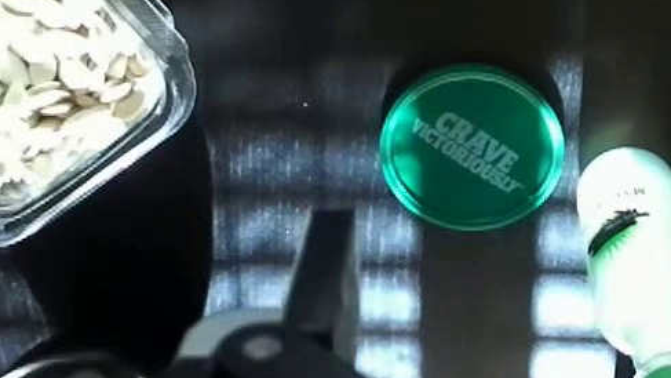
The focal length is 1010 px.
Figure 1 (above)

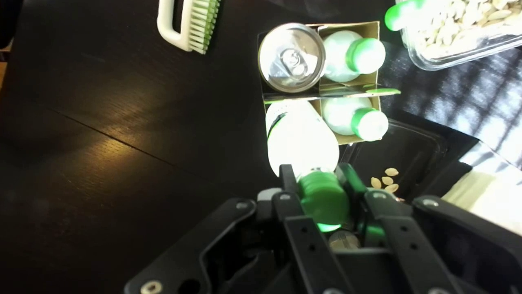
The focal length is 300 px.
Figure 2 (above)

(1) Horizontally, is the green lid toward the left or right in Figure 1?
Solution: Right
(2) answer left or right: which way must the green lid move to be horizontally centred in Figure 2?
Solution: Left
